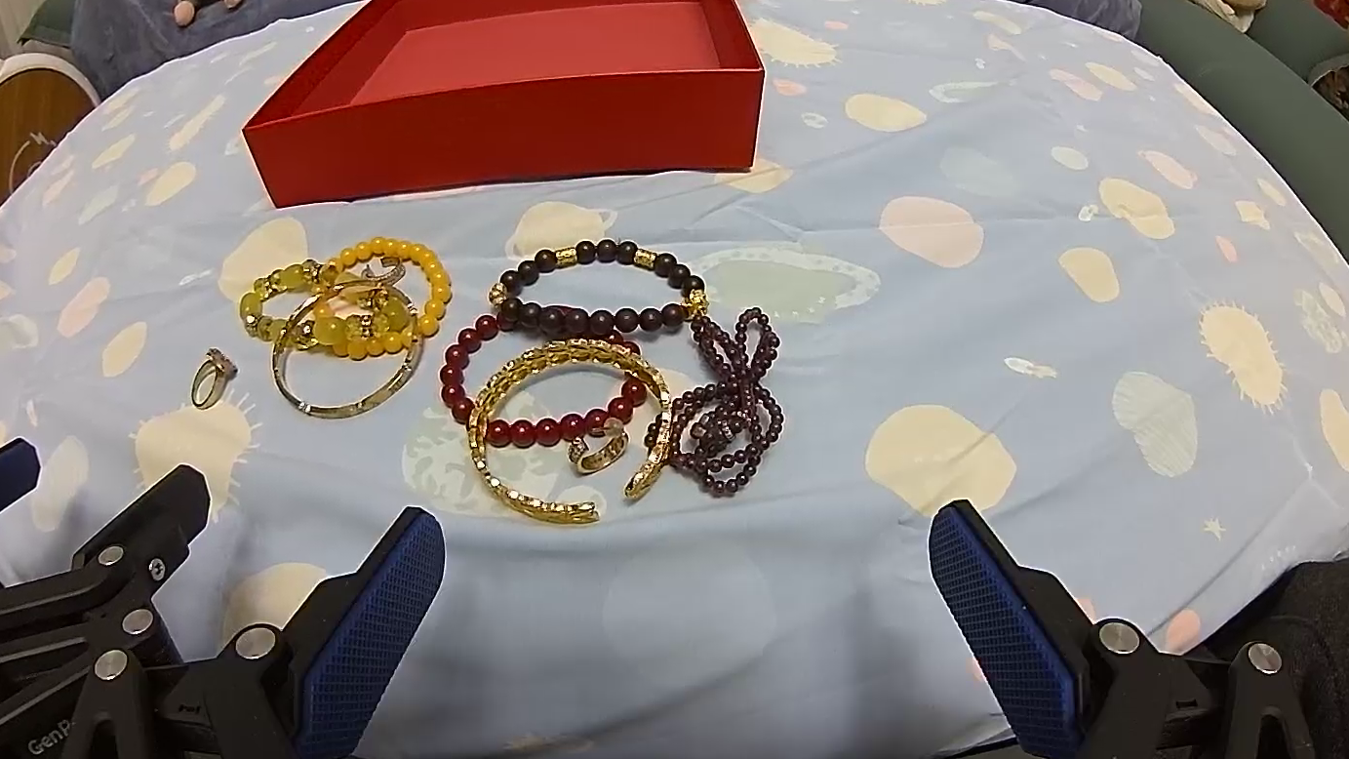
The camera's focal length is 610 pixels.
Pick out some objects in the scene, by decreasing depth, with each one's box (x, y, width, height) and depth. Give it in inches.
1. dark brown bead bracelet: [489, 238, 217, 102]; 7.7 in
2. gold ring: [191, 348, 47, 62]; 7.4 in
3. gold bangle: [466, 339, 207, 186]; 7.4 in
4. dark brown bead bracelet: [670, 307, 114, 190]; 6.9 in
5. red bead bracelet: [440, 314, 208, 134]; 6.8 in
6. gold ring: [568, 417, 61, 58]; 6.8 in

